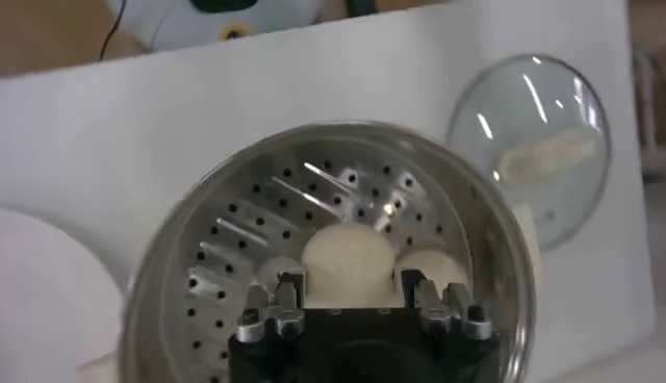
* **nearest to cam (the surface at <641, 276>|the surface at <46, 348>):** the surface at <46, 348>
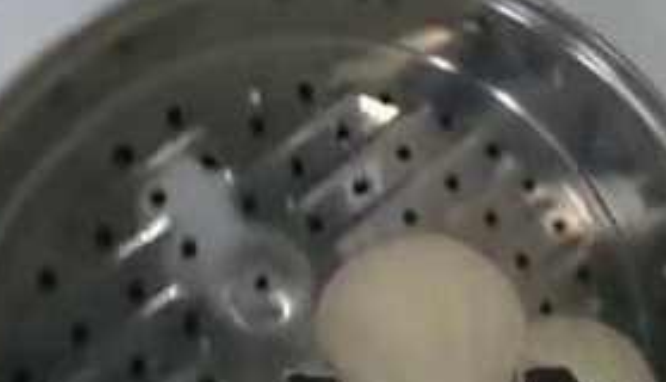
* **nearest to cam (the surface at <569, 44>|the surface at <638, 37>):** the surface at <569, 44>
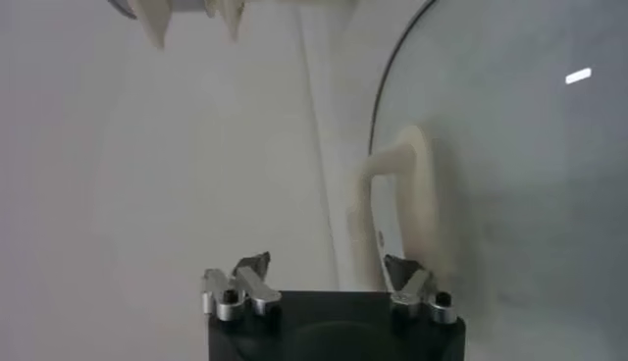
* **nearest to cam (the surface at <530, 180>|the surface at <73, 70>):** the surface at <530, 180>
